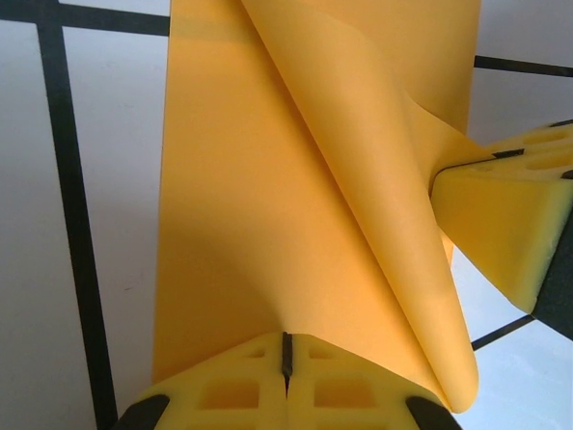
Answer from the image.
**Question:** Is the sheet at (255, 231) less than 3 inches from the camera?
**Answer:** No

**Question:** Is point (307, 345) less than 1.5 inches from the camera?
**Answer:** No

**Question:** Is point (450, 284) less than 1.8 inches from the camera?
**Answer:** No

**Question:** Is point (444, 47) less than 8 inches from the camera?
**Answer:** Yes

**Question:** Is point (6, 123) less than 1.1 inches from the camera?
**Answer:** No

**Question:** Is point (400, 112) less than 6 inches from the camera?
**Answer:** Yes

